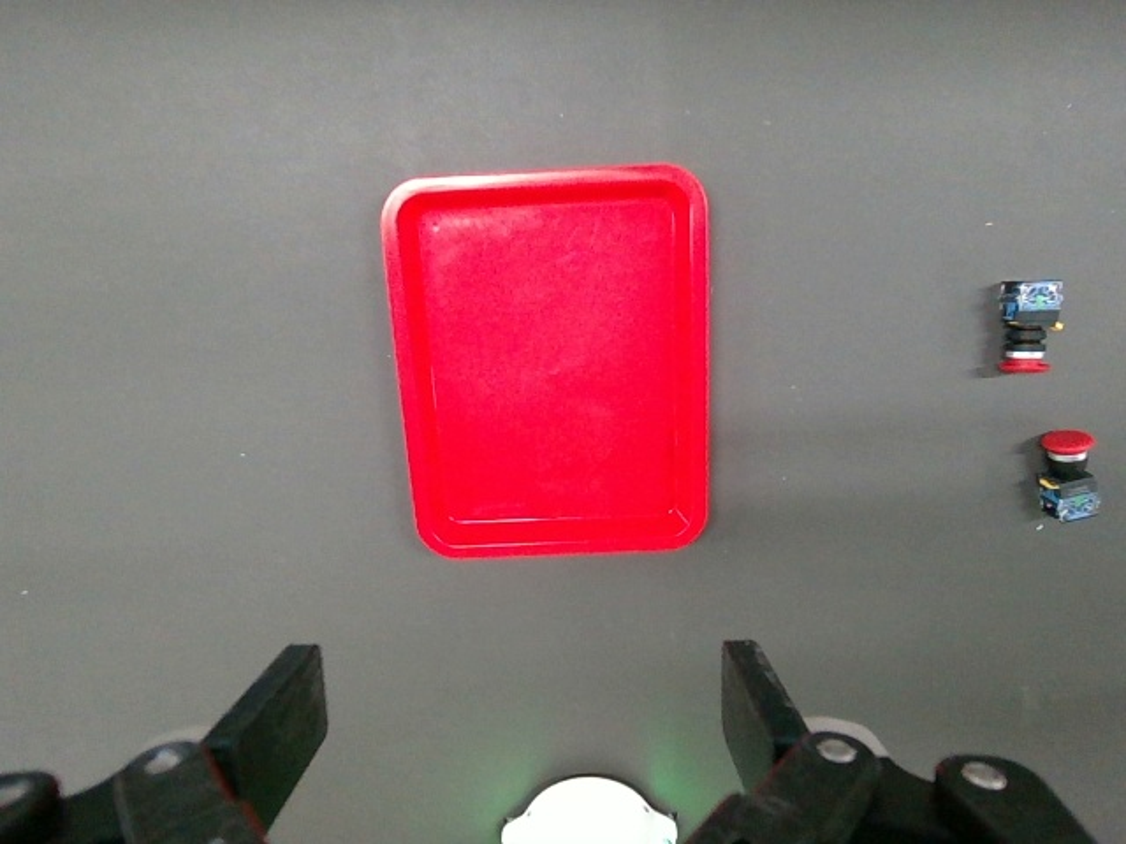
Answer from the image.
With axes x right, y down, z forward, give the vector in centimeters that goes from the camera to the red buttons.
(38.5, -8.9, 57.0)
